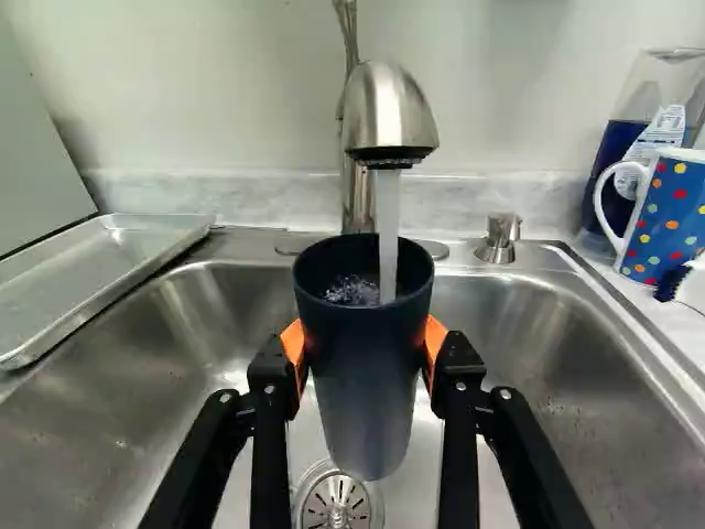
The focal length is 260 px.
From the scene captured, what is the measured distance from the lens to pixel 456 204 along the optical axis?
424mm

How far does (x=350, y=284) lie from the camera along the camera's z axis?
156mm

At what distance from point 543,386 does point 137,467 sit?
51.6 centimetres

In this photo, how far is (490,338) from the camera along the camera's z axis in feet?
1.240

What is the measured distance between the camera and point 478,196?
41.4 centimetres

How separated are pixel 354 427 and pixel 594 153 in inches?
19.75

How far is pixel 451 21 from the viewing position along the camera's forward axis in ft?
1.067

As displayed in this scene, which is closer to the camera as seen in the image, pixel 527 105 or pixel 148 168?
pixel 527 105

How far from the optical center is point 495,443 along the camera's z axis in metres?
0.116

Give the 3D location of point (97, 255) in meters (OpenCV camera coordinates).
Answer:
(-0.474, -0.038, 0.466)

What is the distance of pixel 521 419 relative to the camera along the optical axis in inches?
4.25

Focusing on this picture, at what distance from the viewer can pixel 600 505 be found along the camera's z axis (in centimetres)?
21.9

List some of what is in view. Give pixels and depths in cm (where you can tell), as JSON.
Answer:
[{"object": "cup", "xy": [364, 380]}, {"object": "sink", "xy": [166, 368], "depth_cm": 35.9}, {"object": "tray", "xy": [110, 251], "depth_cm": 48.5}, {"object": "faucet", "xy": [388, 116], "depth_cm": 12.2}]

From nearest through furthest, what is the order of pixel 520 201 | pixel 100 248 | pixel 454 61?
pixel 454 61, pixel 520 201, pixel 100 248

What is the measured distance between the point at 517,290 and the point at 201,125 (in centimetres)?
54.1

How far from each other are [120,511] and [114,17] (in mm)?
651

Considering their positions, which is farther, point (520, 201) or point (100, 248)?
point (100, 248)

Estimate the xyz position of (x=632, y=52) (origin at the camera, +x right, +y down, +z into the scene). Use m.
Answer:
(0.347, -0.287, 0.316)
